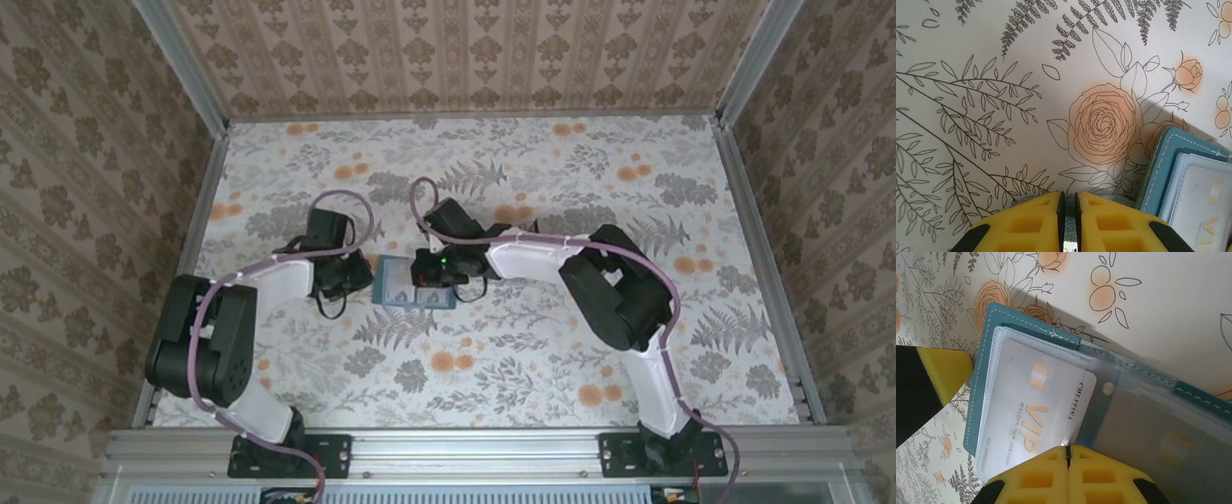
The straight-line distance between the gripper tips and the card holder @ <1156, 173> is 41 mm.
